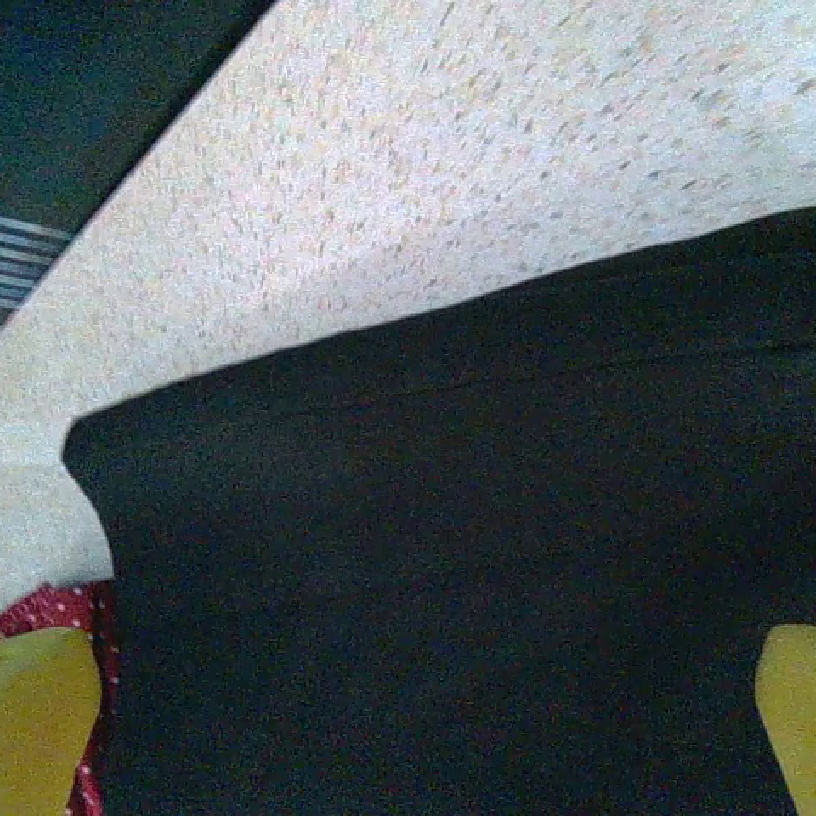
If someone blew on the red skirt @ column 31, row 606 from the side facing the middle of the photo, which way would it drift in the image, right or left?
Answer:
Left
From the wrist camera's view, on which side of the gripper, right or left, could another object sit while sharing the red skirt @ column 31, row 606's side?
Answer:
Left
